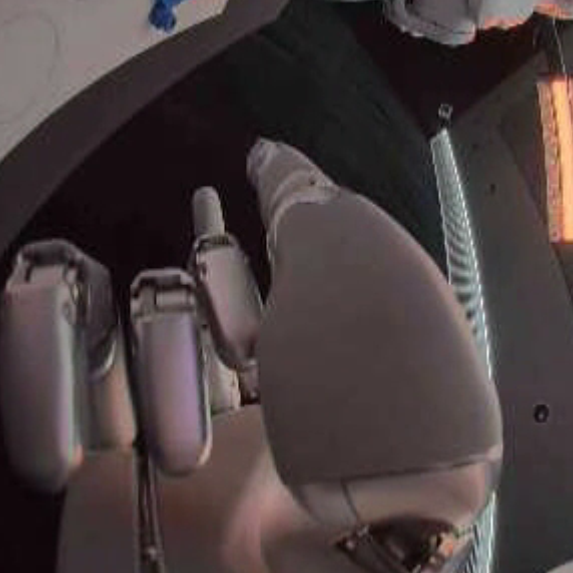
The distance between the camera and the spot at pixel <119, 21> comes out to 6 inches.
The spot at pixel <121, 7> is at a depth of 5 inches.
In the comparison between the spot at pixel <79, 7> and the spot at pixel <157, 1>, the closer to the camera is the spot at pixel <79, 7>.
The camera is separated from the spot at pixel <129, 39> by 7 inches.
